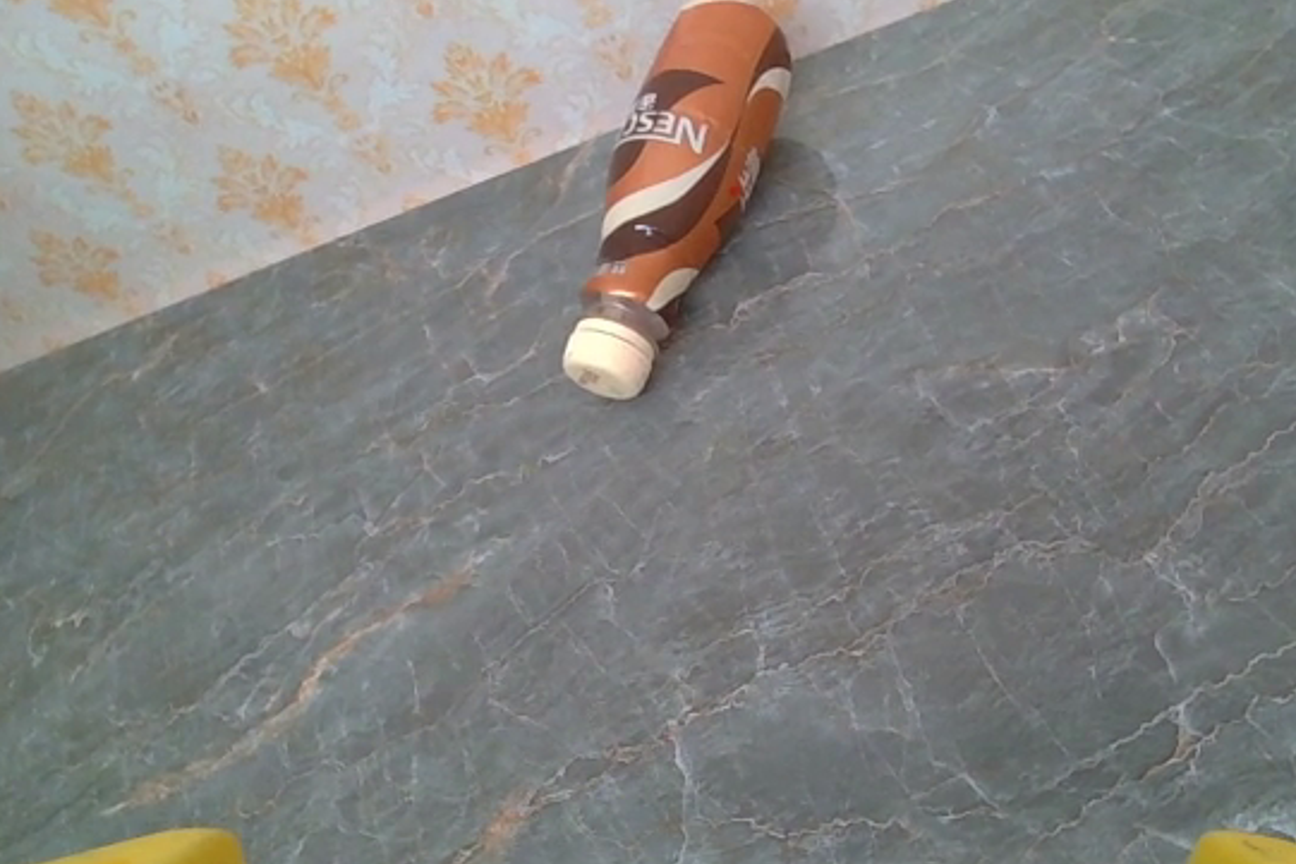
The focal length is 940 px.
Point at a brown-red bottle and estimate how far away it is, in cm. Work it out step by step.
Pixel: (679, 149)
Opposite edges: (609, 175), (733, 221)
Size in the image = √((733 - 609)² + (221 - 175)²) = 132 px
True size ≈ 5.0 cm
Depth = focal length × true size / size in the image = 940 × 5.0 / 132 = 35.6 cm
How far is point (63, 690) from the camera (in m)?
0.41
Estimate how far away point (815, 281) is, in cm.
35.9
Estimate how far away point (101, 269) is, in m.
0.55
